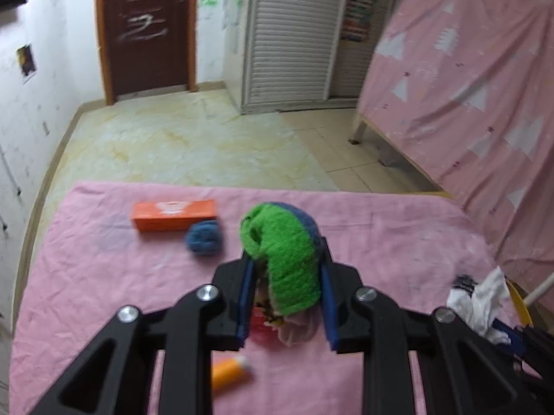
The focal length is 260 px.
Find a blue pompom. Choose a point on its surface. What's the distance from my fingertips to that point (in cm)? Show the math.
Where the fingertips would meet: pixel (285, 252), depth ≈ 13.1 cm
Blue pompom: pixel (204, 236), depth ≈ 23.7 cm
Forward = object depth - fingertip depth = 23.7 - 13.1 = 10.6 cm
Right of the fingertips ≈ -7.6 cm
Down from the fingertips ≈ 1.5 cm
Total distance = sqrt(forward^2 + right^2 + down^2) = sqrt(10.6^2 + (-7.6)^2 + 1.5^2) = 13.1 cm
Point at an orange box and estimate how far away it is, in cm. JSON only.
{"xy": [171, 215], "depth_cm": 25.1}
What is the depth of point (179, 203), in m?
0.265
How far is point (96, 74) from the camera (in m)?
1.756
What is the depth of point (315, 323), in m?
0.095
